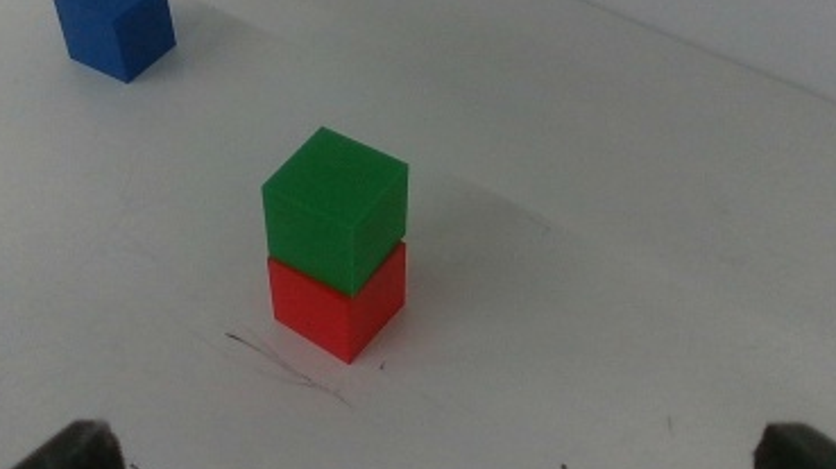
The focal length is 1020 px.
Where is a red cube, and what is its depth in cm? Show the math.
Location: (338, 311)
Opposite edges: (275, 315), (403, 300)
Apparent span = √((403 − 275)² + (315 − 300)²) = 129 px
True span ≈ 6.8 cm
Depth = focal length × true span ÷ apparent span = 1020 × 6.8 ÷ 129 = 53.8 cm
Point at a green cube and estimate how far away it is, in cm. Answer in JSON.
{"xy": [334, 198], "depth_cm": 46.4}
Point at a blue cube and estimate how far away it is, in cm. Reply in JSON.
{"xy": [112, 19], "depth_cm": 63.4}
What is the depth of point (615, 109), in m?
0.668
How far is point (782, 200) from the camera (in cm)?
61.4
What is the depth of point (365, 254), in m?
0.481
